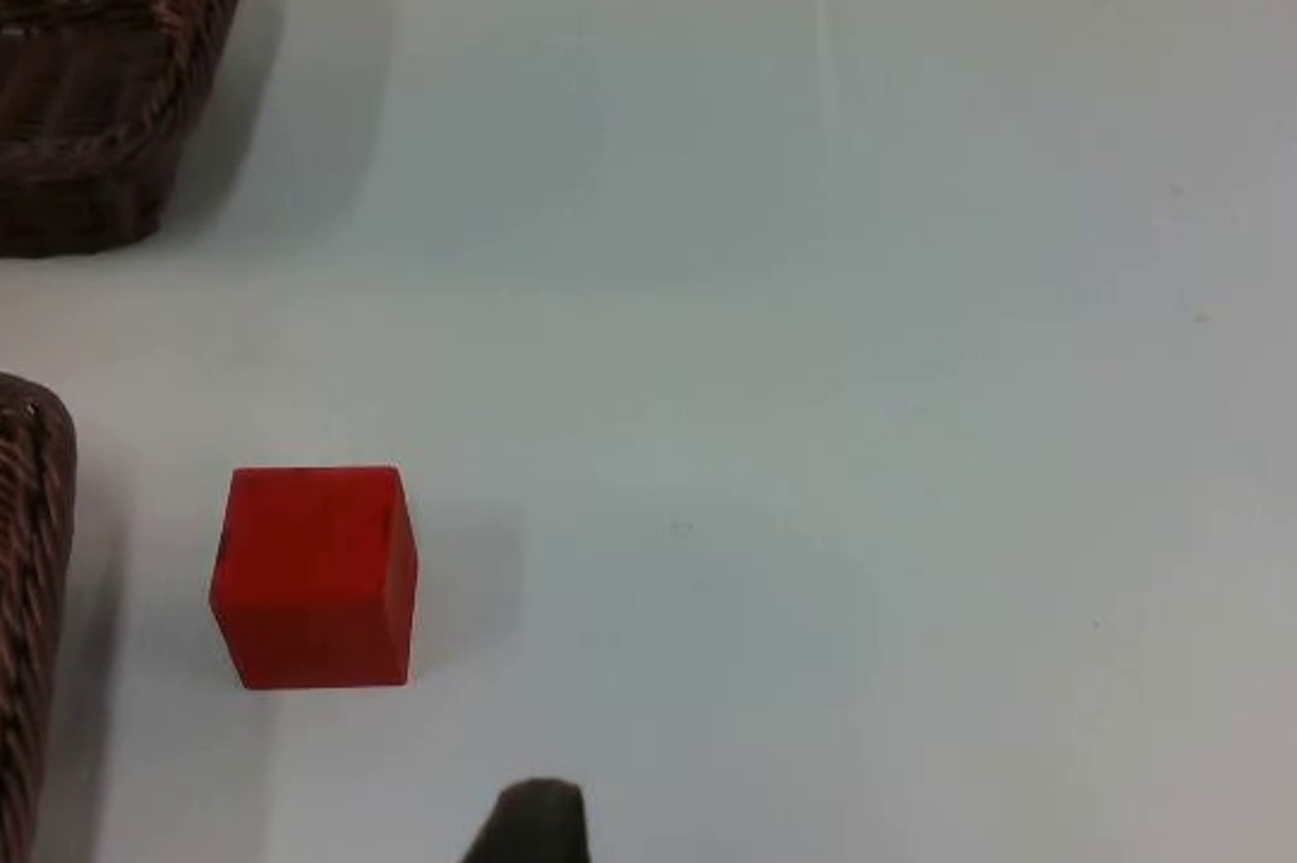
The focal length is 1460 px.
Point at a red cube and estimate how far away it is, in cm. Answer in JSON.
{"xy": [317, 574], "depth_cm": 40.7}
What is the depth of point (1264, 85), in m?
0.64
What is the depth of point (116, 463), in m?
0.50
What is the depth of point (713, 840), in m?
0.41
